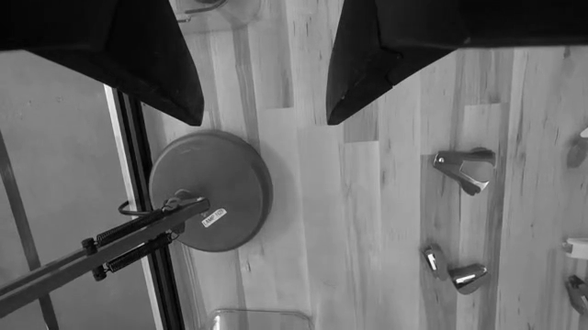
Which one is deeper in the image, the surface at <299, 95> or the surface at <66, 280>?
the surface at <299, 95>

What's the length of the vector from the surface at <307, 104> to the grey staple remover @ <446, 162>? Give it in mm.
161 mm

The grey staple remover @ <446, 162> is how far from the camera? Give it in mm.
310 mm

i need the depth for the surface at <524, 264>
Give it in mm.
337 mm

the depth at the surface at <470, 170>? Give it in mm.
321 mm

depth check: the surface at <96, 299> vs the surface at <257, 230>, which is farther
the surface at <96, 299>

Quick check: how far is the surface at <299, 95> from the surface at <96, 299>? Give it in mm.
1797 mm

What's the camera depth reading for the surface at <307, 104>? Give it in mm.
330 mm

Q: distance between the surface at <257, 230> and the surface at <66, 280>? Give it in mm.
190 mm

